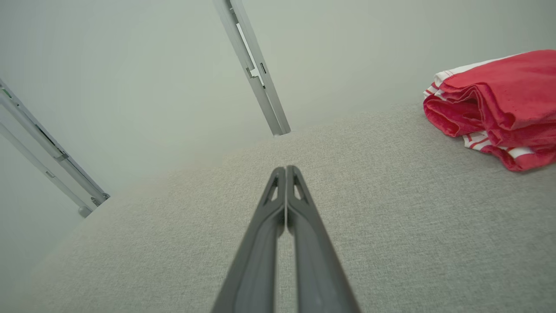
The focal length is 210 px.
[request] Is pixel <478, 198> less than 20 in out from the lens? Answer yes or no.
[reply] Yes.
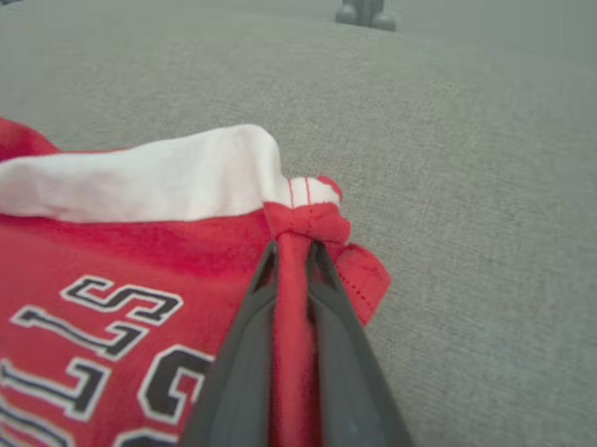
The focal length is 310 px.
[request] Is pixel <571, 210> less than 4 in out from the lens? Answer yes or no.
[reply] No.
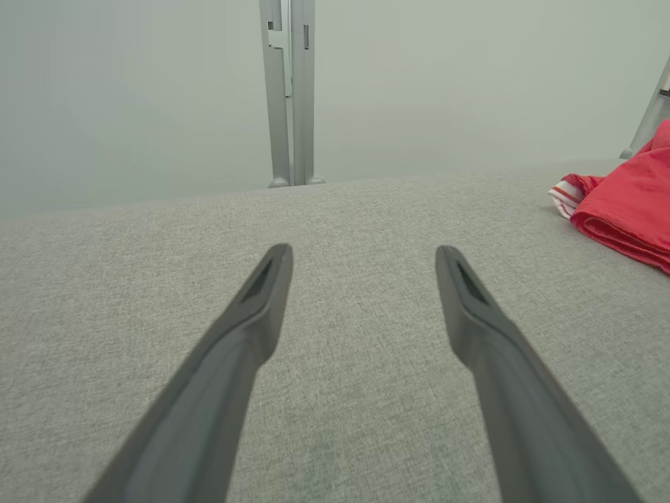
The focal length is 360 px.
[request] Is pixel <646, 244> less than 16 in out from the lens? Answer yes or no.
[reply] Yes.
